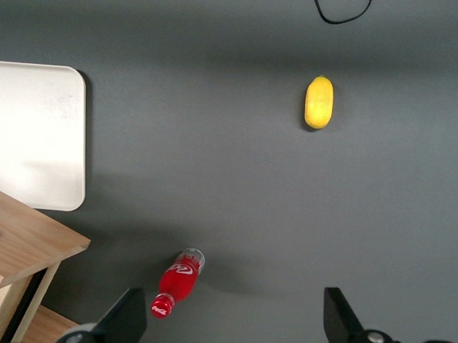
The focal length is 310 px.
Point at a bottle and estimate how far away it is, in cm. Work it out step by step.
Position in the image: (177, 281)
Edge pixels: (162, 276), (191, 290)
Apparent size = √((191 − 162)² + (290 − 276)²) = 32 px
Real size ≈ 5.1 cm
Depth = focal length × real size / apparent size = 310 × 5.1 / 32 = 49.4 cm
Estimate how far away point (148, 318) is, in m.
0.617
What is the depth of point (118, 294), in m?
0.612
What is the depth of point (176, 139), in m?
0.568
